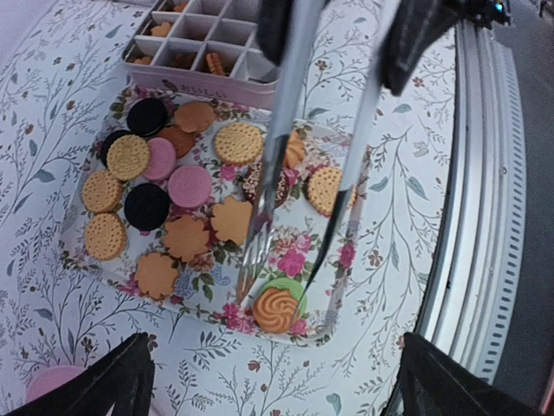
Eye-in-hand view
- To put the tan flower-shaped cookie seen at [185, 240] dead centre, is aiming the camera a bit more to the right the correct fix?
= no
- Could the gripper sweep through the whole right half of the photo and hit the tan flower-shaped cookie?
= no
